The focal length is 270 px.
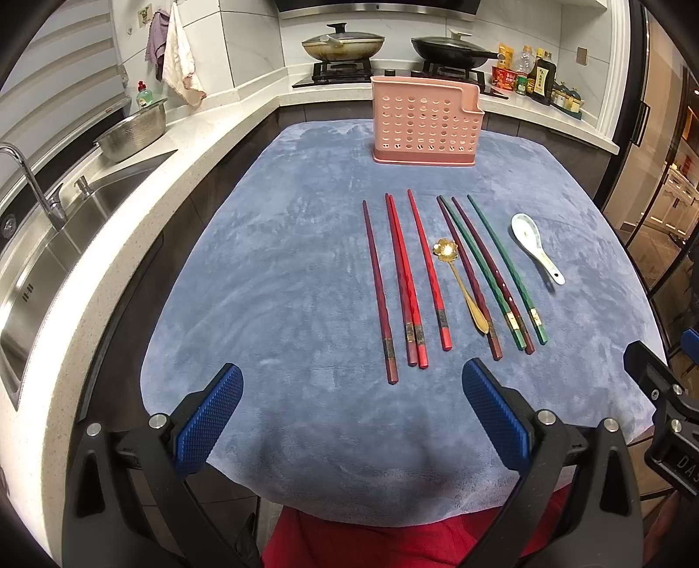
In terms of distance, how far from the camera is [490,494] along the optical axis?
137 mm

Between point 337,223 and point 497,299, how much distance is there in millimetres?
206

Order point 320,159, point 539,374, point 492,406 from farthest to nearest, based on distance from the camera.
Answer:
point 320,159 > point 539,374 > point 492,406

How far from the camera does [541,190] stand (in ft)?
1.217

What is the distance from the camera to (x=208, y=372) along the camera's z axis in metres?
0.219

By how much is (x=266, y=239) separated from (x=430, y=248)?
199mm

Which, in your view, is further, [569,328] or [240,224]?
[240,224]

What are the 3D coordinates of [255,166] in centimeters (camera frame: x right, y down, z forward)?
(-17.8, -21.9, 44.8)

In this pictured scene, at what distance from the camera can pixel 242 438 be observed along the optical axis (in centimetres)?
18.2

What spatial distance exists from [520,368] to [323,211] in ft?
0.965

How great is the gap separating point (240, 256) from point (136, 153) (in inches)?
24.76

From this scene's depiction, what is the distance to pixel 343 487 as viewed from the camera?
157mm

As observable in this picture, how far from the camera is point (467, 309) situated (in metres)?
0.244

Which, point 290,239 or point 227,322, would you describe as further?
point 290,239

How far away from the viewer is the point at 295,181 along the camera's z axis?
15.79 inches

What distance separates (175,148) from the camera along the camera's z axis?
0.447 metres

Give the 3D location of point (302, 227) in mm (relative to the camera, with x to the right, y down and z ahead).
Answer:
(-60, -70, 328)
